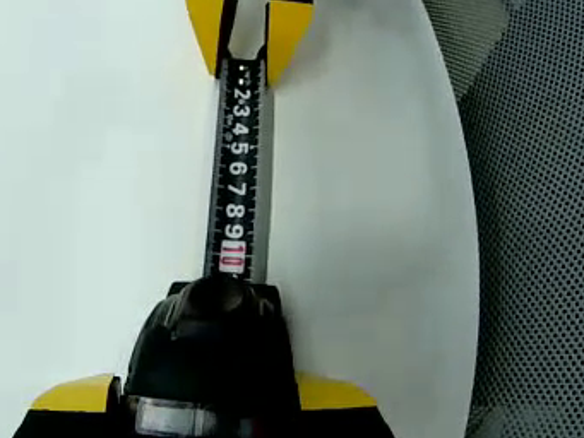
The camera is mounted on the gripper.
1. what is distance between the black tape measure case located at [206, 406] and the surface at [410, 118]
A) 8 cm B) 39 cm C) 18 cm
C)
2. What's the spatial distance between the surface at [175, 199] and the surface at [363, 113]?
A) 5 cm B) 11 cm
B)
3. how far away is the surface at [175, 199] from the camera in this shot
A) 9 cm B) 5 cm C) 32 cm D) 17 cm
D)
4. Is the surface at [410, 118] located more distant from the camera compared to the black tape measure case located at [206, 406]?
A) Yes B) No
A)
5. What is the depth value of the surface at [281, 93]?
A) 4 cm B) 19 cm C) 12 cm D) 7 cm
B)
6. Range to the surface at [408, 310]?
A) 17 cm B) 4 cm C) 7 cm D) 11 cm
A)
